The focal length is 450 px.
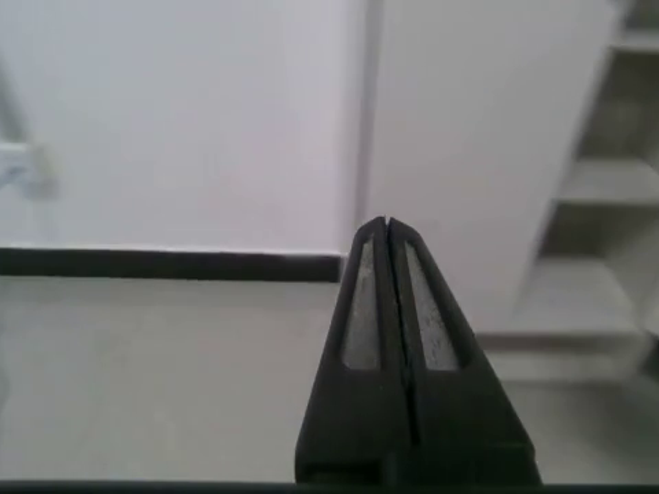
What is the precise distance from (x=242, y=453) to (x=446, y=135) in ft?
1.905

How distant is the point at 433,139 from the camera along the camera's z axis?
1.764ft

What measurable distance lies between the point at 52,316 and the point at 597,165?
1060 millimetres

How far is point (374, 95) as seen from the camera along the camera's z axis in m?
0.504

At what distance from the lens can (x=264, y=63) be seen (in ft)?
2.479

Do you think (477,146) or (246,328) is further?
(246,328)

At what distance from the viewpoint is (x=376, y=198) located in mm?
585

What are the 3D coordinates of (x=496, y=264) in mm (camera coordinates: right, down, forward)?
(248, 25, 655)

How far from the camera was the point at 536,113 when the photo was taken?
52.0cm

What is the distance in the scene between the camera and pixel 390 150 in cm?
54.5

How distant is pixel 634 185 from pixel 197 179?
0.757m

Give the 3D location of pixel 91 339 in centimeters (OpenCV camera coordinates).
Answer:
(-46.3, 18.0, 88.2)

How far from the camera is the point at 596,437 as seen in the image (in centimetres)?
76.0

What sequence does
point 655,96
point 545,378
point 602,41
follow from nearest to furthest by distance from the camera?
point 602,41 < point 655,96 < point 545,378

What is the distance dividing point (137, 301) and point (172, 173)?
0.942 ft

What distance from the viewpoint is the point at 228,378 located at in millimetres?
827

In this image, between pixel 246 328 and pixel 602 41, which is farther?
pixel 246 328

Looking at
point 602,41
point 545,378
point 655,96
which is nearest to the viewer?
point 602,41

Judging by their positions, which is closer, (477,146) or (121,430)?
(477,146)

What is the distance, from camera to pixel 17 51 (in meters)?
0.747

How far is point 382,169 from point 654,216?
501 millimetres

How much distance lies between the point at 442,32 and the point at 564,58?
144 millimetres

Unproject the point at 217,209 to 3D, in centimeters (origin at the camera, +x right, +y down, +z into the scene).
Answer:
(-22.5, -7.6, 90.9)
